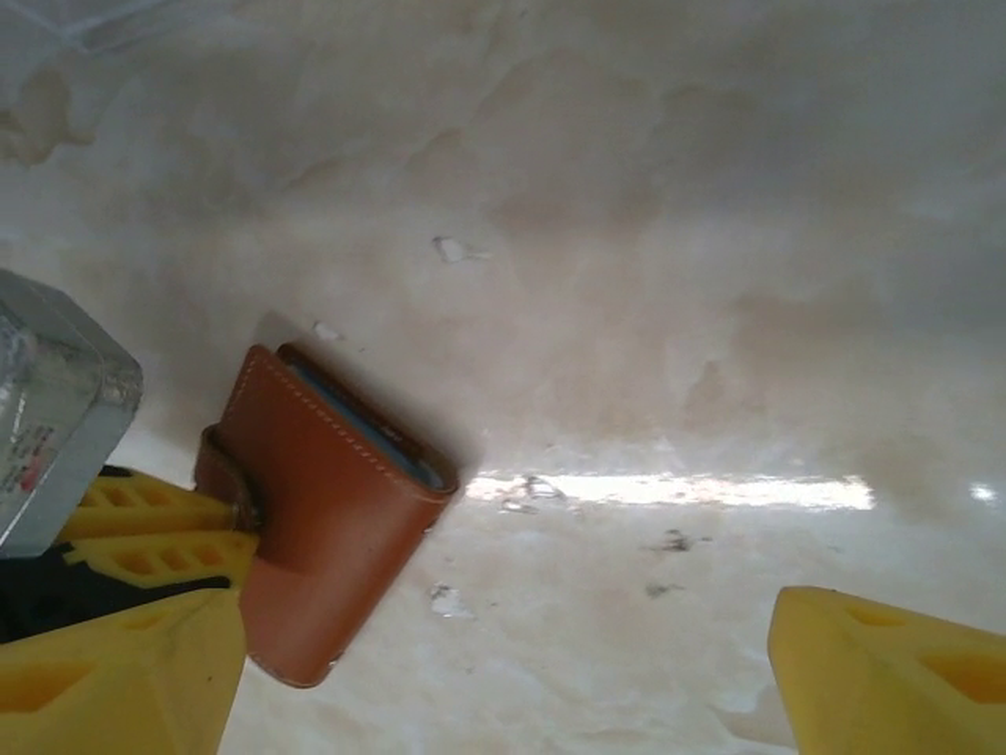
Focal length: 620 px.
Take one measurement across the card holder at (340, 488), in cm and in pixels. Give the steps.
Physical size ≈ 7.7 cm
Opposite edges: (200, 450), (390, 585)
Size in the image = √((390 - 200)² + (585 - 450)²) = 233 px
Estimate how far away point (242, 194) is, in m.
0.189
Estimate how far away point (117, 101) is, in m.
0.196
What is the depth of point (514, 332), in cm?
17.0
